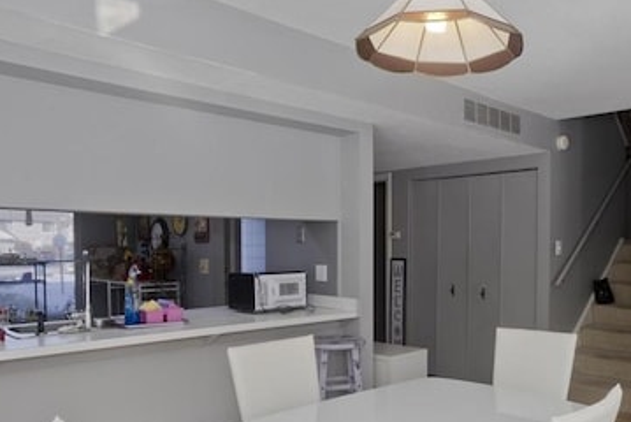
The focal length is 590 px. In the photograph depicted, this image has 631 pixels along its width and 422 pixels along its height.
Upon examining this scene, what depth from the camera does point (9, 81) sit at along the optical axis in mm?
2740

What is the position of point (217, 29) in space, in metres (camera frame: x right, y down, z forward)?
(-0.41, -0.78, 2.79)

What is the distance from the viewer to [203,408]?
3.25 metres

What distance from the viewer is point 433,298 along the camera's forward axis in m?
5.75

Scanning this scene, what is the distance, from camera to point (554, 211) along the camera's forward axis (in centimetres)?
485

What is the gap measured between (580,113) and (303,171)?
240 centimetres

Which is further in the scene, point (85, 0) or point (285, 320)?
point (285, 320)

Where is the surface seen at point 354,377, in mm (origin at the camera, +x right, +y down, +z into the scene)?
(240, 1028, 3591)

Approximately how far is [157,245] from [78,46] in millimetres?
3708

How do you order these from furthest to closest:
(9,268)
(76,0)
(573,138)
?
(573,138) > (9,268) > (76,0)

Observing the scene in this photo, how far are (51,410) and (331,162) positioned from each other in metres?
2.12

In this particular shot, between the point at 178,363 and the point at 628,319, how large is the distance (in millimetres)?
4007

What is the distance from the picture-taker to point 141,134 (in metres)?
3.10

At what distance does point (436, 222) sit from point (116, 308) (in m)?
3.00

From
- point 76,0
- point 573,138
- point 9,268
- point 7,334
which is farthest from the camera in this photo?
point 573,138

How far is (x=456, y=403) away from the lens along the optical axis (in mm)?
2193

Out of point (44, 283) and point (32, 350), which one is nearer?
point (32, 350)

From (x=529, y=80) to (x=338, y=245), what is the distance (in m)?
1.63

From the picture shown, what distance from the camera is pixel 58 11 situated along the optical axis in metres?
2.36

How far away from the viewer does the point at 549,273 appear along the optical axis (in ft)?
15.8

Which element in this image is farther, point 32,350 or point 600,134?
point 600,134

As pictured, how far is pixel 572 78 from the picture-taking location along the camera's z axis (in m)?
3.67

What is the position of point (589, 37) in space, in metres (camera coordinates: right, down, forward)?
(1.41, -0.89, 2.98)
